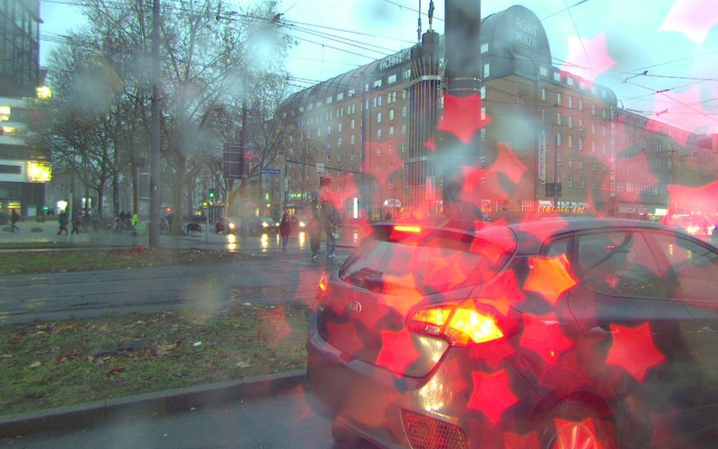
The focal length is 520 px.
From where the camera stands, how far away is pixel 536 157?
70.9 m

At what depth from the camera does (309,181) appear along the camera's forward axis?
69.8 feet

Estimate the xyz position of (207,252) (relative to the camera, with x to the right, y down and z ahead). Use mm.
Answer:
(-5350, 960, 18094)

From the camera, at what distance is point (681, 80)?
10.8 meters

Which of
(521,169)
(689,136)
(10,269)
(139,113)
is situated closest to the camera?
(689,136)

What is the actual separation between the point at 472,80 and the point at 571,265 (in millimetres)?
3791

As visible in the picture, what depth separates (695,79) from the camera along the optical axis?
10639 mm

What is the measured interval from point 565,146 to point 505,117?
1479cm

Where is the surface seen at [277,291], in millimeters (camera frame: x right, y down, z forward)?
(-1665, 1290, 10454)

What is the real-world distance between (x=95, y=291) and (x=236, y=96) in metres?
31.6

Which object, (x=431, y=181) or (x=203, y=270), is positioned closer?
(x=431, y=181)

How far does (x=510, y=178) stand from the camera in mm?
67536

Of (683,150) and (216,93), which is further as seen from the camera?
(216,93)

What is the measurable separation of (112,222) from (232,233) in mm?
10139

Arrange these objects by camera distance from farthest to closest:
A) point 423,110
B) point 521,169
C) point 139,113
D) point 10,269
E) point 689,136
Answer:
point 521,169
point 139,113
point 10,269
point 689,136
point 423,110

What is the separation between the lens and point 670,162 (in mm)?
11014

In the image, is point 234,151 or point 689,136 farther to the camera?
point 234,151

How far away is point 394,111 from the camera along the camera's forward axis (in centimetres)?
618

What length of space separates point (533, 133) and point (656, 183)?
63.1 metres

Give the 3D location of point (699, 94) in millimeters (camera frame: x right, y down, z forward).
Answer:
(6756, -2486, 10615)

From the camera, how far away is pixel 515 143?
67.9 meters

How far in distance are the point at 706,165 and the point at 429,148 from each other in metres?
7.69

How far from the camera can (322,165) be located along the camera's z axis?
21.1 meters
